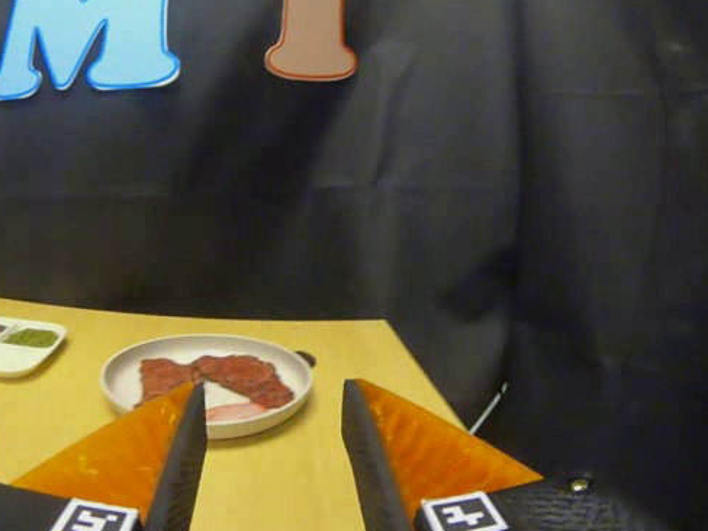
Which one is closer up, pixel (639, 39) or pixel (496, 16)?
Pixel (639, 39) is closer.
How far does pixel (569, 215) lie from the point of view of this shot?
Somewhere near 64.6 centimetres.
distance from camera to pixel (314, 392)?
45.1 centimetres, roughly.
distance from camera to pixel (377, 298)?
Somewhere near 71.1 centimetres.
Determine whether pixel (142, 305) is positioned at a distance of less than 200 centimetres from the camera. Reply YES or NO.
YES.
